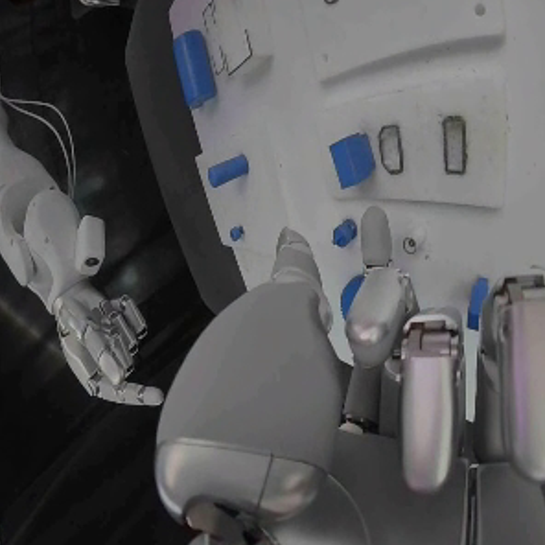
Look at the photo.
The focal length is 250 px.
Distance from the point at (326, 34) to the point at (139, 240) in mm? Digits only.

961

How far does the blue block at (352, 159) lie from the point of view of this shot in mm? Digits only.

120

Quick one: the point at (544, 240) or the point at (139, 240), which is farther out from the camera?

point at (139, 240)

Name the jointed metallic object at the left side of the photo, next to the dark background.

A robotic hand and arm

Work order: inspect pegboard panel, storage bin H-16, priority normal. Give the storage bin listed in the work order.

H-16

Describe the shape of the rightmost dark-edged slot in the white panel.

It is a narrow, upright rectangle.

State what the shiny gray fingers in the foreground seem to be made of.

They seem to be made of metal or metallic-looking plastic.

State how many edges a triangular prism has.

A triangular prism has nine edges.

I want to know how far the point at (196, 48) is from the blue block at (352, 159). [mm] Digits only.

192

